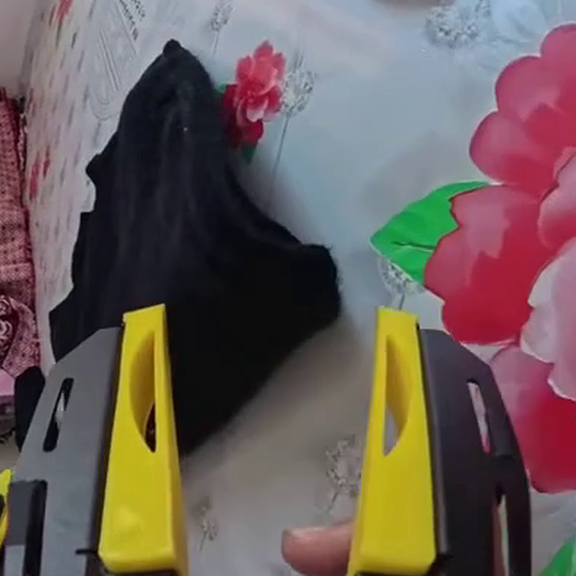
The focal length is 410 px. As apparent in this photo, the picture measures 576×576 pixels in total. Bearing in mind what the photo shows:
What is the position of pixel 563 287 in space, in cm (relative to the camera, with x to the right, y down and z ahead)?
(10.5, -0.2, 13.8)

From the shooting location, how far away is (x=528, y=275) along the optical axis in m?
0.149

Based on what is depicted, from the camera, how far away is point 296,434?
0.807ft

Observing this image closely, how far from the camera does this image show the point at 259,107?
0.276 m

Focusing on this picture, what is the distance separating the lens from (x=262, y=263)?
22.3 cm

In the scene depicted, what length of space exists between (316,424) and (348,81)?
198 millimetres

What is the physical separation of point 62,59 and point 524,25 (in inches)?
42.21

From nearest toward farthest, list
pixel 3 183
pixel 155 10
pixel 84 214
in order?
1. pixel 155 10
2. pixel 84 214
3. pixel 3 183

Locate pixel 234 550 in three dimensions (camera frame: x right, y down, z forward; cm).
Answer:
(-4.1, 21.8, 29.7)

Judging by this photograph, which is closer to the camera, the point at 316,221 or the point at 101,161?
the point at 316,221

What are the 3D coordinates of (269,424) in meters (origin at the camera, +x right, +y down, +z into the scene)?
(-0.011, 0.092, 0.266)

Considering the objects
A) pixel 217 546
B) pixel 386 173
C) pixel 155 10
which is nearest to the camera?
pixel 386 173

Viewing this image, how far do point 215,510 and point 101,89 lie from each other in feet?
2.037

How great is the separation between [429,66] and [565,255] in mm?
108

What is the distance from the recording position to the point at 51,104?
2.954 feet

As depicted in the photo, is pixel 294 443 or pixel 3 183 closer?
pixel 294 443

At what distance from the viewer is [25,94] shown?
1.317m

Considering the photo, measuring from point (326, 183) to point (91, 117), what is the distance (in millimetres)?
568

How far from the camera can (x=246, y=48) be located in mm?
288

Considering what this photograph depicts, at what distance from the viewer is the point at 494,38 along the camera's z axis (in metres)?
0.154

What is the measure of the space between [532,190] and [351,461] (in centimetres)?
16.1

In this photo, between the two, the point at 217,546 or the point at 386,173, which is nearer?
the point at 386,173

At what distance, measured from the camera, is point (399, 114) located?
194mm
